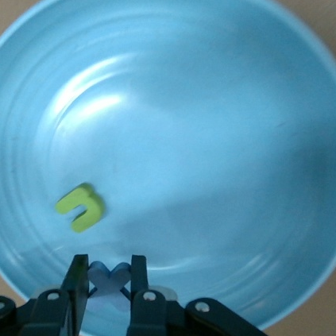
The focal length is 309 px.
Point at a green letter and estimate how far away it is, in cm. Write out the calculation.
Position in the image: (95, 208)
Endpoints: (69, 192), (95, 224)
Size in pixels = √((95 - 69)² + (224 - 192)²) = 41 px
Actual size ≈ 2.3 cm
Depth = focal length × actual size / size in pixels = 309 × 2.3 / 41 = 17.3 cm
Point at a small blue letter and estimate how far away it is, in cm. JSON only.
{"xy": [108, 277], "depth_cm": 15.1}
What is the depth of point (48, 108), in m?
0.168
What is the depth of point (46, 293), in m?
0.121
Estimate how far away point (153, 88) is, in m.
0.158
